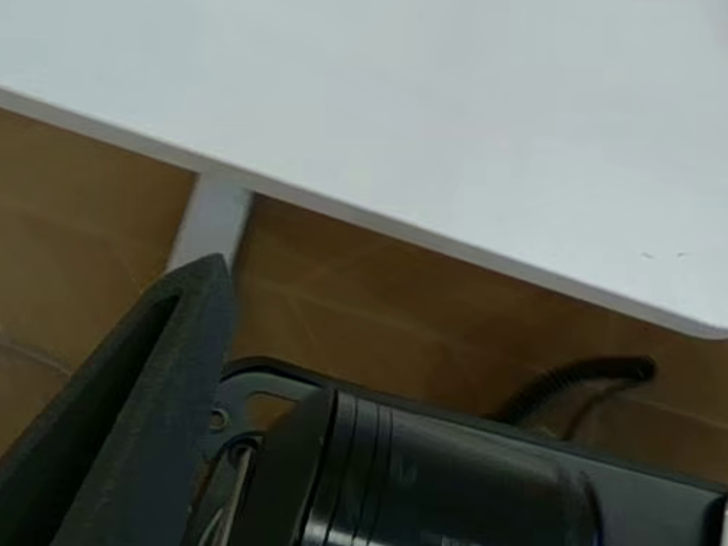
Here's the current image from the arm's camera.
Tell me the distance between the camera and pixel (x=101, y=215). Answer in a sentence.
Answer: It's about 905mm away.
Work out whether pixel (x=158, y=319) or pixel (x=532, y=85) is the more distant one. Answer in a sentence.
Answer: Pixel (x=532, y=85) is the farther one.
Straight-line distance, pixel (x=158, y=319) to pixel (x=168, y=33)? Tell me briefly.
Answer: Looks like 288mm.
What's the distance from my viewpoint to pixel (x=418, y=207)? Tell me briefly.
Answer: Close to 372mm.
